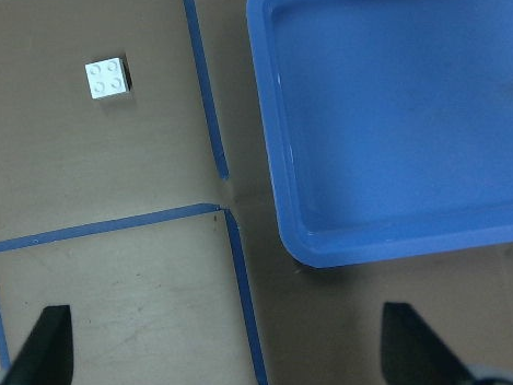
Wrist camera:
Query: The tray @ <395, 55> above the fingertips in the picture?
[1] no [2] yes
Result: 2
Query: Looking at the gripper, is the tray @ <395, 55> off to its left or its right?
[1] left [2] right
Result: 2
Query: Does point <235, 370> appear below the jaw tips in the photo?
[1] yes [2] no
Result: 1
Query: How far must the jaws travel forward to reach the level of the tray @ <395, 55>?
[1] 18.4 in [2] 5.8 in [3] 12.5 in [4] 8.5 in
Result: 3
